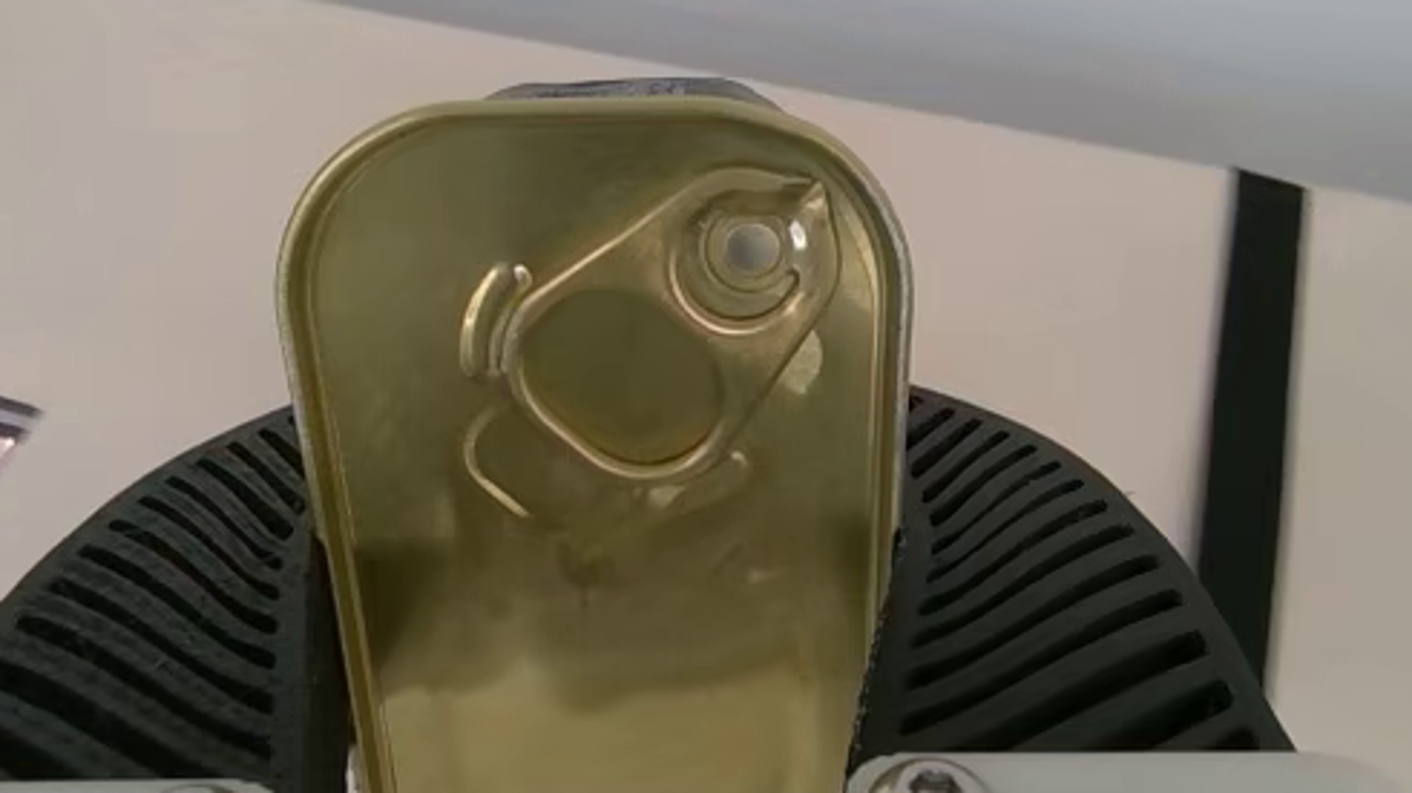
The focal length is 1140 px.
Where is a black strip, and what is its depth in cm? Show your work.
Pixel: (1246, 435)
Edge pixels: (1212, 421), (1286, 428)
Apparent size = √((1286 - 1212)² + (428 - 421)²) = 74 px
True size ≈ 2.2 cm
Distance from the camera = focal length × true size / apparent size = 1140 × 2.2 / 74 = 33.9 cm
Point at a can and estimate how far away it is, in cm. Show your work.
Pixel: (596, 328)
Edge pixels: (317, 534), (892, 534)
Apparent size = 892 - 317 = 575 px
True size ≈ 4.8 cm
Distance from the camera = focal length × true size / apparent size = 1140 × 4.8 / 575 = 9.5 cm
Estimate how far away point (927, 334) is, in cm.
36.0
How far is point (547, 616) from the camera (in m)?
0.10
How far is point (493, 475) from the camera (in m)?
0.10
